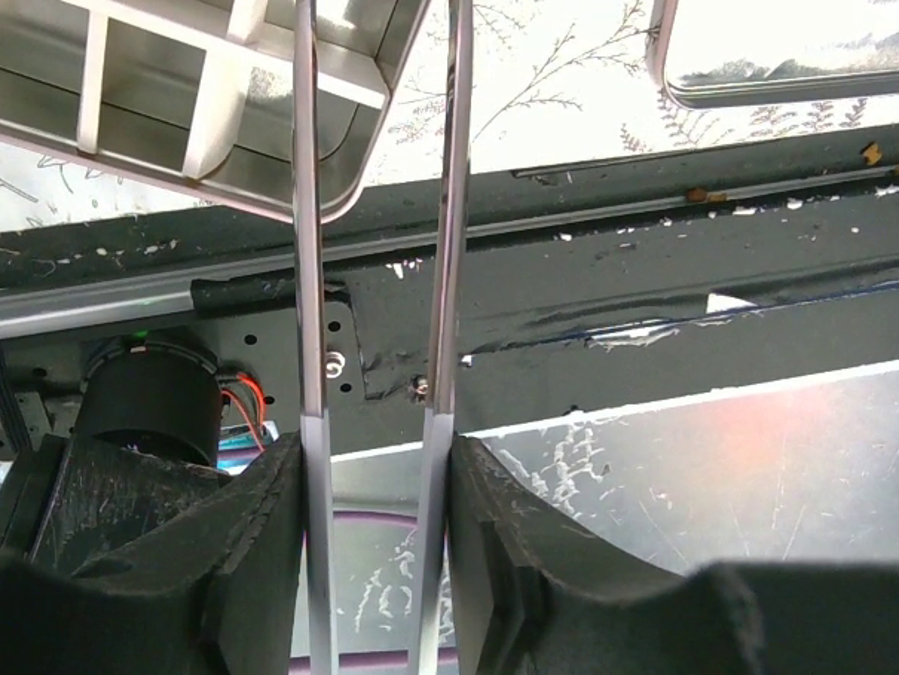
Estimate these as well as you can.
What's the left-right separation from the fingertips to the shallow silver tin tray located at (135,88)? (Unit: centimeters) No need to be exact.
9 cm to the left
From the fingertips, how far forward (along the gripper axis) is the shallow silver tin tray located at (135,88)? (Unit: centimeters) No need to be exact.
approximately 14 cm
